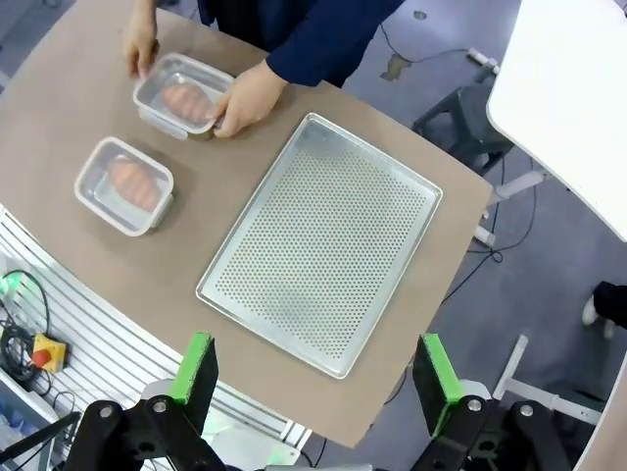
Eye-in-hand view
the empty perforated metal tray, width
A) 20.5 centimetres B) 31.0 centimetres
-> B
